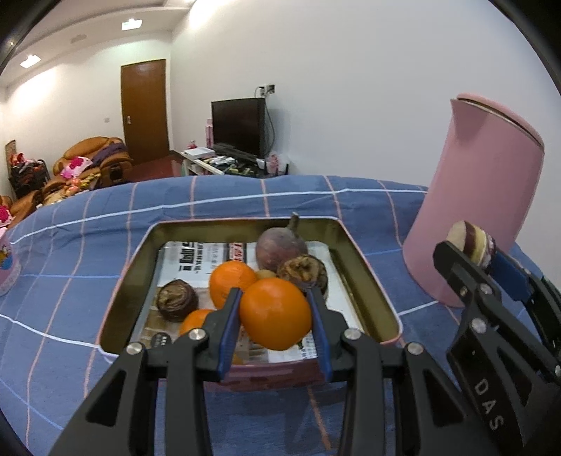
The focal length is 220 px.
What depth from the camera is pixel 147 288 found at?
0.183 metres

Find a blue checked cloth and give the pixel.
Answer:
[88,246]

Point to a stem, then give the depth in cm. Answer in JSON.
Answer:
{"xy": [294, 221], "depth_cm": 19.9}

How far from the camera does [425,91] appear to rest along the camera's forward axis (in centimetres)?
57.6

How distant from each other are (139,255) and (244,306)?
129 mm

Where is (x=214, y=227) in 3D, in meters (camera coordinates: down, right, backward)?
(-0.013, -0.063, -0.218)

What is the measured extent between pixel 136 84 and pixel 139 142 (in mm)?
1206

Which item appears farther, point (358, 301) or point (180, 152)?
point (180, 152)

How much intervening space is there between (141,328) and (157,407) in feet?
0.240

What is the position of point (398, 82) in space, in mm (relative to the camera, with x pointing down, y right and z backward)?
(-718, 566, -657)

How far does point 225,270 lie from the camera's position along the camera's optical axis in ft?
0.519

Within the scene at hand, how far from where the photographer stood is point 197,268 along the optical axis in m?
0.214

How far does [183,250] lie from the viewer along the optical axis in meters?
0.224

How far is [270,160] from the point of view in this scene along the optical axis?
142.1 centimetres

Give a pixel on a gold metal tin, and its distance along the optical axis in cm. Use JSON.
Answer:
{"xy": [366, 281], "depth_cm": 16.4}

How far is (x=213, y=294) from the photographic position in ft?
0.511

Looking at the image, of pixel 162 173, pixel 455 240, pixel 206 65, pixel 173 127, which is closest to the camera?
pixel 455 240

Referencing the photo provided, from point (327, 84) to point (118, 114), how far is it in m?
3.784

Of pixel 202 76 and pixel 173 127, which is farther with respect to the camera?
pixel 173 127

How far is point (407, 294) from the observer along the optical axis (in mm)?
196
